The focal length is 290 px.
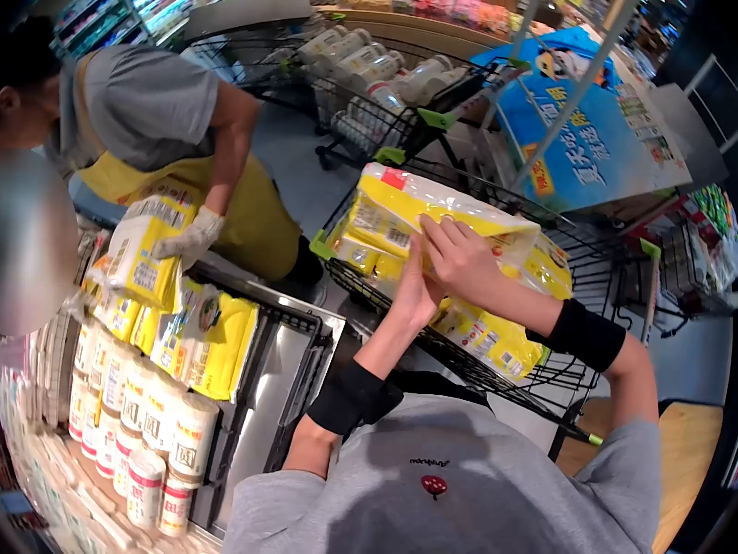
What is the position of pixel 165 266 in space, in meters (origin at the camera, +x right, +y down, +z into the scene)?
(-0.330, -0.018, 0.374)

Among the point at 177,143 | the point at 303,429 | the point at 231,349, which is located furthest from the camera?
the point at 231,349

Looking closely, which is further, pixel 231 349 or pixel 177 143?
pixel 231 349

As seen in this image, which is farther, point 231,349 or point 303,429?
point 231,349

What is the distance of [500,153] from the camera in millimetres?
1158

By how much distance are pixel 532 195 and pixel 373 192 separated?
0.919m

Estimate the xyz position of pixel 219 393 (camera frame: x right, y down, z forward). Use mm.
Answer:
(-345, 271, 553)

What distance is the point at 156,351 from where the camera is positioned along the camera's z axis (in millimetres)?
553

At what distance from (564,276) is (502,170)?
0.670 m

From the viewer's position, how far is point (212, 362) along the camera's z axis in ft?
1.855

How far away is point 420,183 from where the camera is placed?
363 mm

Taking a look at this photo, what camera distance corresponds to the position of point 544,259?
72.3 cm

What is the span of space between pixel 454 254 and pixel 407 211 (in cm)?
9.2

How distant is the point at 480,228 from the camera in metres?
0.342

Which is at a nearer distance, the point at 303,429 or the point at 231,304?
the point at 303,429

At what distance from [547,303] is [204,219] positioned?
0.536 m

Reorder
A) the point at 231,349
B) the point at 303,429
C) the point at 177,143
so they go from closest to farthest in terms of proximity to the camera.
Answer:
the point at 303,429 < the point at 177,143 < the point at 231,349

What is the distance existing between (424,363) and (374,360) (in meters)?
1.093

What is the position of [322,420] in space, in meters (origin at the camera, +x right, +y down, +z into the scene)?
(-0.060, 0.189, 0.337)

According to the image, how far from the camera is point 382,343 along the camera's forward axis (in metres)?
0.360

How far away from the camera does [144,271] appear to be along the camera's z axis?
339mm

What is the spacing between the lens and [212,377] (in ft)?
1.830

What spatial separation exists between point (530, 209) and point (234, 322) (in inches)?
49.75
